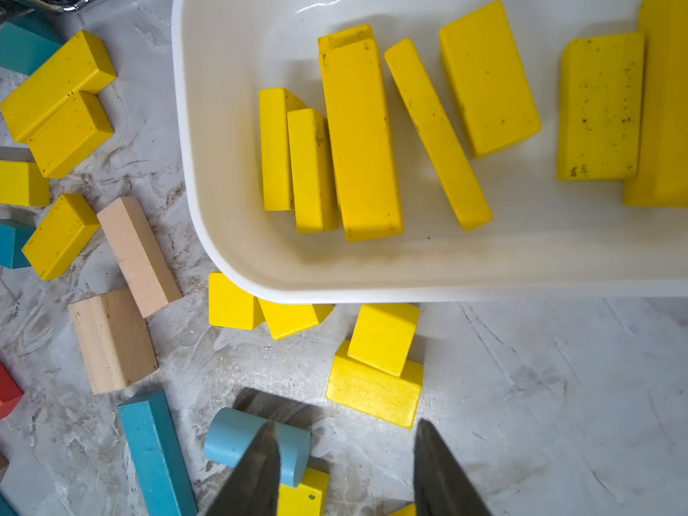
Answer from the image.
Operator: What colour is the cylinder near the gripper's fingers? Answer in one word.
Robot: Blue
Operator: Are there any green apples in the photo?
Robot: No, there are none.
Operator: How far is the white plastic tub at (199, 156) located from the surface at (147, 123), in cm? Leave out the unit.
Robot: 10.9
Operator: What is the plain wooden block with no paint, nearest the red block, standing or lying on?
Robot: It is on a grey marbled surface.
Operator: Along the viewing direction, how far away is the white plastic tub at (199, 156), in cm? Leave out the unit.
Robot: 16.3
Operator: Is the surface at (119, 338) set back farther from the camera than the surface at (368, 94)? (yes/no)
Robot: Yes.
